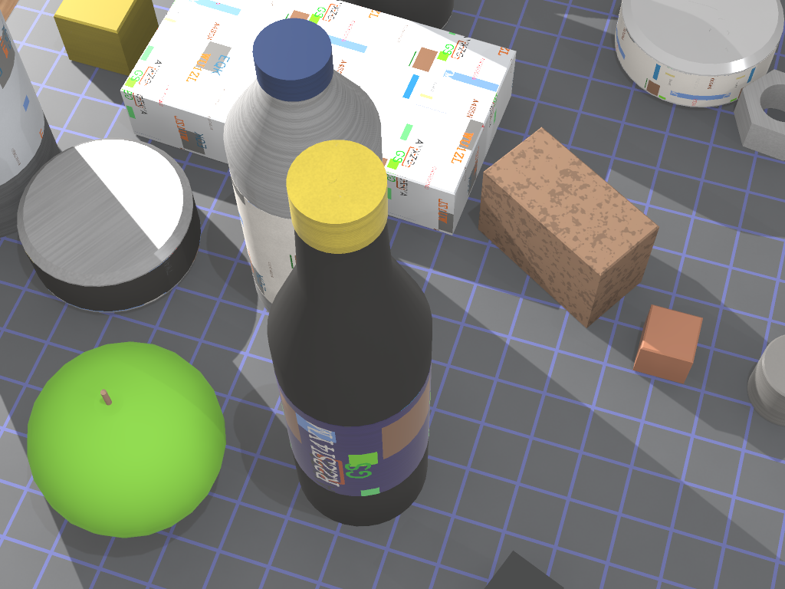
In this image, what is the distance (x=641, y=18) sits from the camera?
652 millimetres

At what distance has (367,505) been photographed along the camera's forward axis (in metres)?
0.53

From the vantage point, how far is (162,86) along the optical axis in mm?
629

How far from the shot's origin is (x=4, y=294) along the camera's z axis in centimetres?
61.7

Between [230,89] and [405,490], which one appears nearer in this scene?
[405,490]

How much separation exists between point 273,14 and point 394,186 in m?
0.12

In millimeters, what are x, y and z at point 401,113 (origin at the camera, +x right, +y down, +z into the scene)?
(4, -90, 620)

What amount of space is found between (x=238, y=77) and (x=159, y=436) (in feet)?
0.69

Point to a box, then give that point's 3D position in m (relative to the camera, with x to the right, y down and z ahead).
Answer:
[565,226], at (0.079, -0.031, 0.570)

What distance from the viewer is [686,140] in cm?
65.7

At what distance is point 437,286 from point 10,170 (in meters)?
0.21

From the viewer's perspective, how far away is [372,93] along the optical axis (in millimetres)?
626

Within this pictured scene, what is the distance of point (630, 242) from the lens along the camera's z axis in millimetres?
565

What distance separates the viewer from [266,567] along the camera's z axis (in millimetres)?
549

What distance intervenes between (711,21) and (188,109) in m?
0.27

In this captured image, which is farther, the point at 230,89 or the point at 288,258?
the point at 230,89

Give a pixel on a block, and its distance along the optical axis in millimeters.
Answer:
(106, 31), 651 millimeters

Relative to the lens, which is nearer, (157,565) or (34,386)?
(157,565)

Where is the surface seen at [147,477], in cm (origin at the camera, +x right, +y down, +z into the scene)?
(-9.8, 7.4, 50.1)
